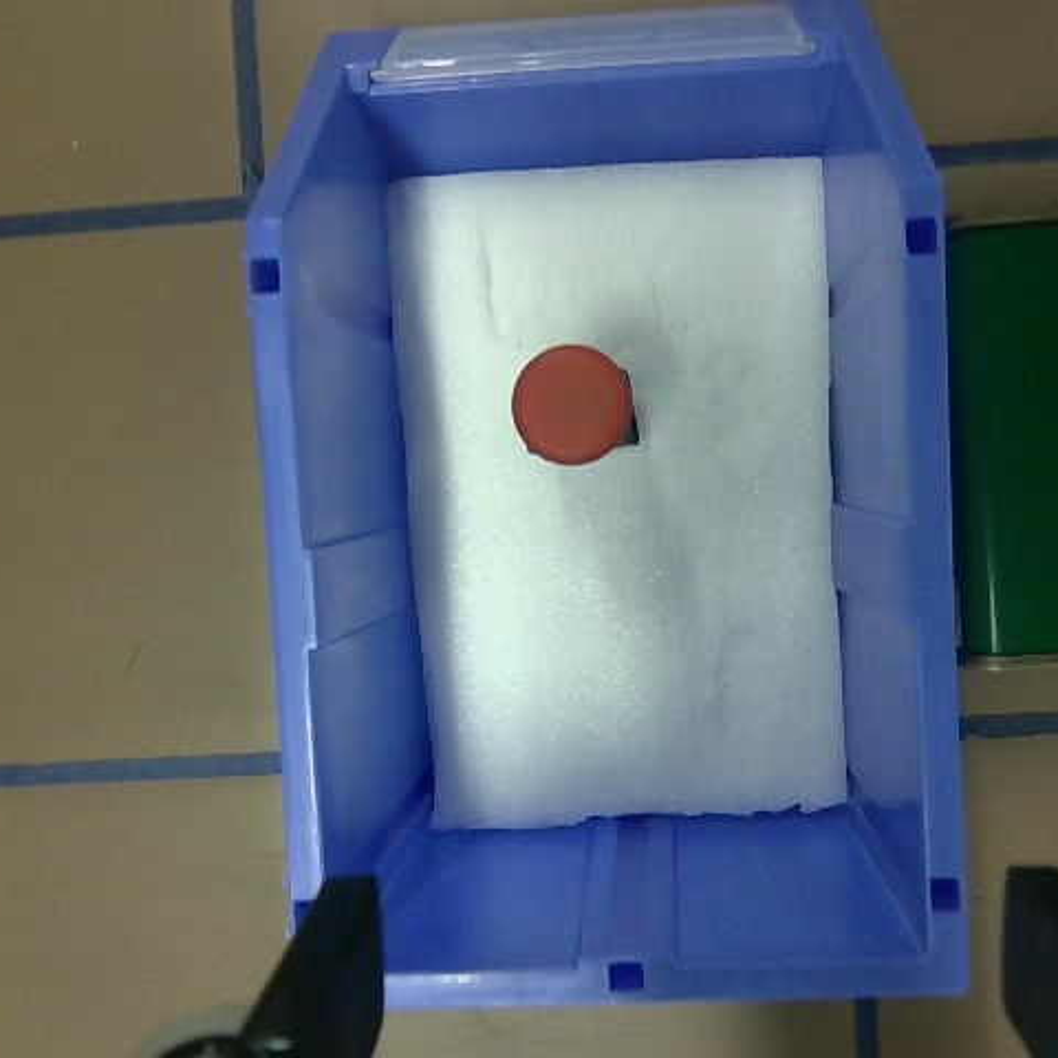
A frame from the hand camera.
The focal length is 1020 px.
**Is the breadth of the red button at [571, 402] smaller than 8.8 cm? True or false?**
true

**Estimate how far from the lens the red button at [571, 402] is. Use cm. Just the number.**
32.6

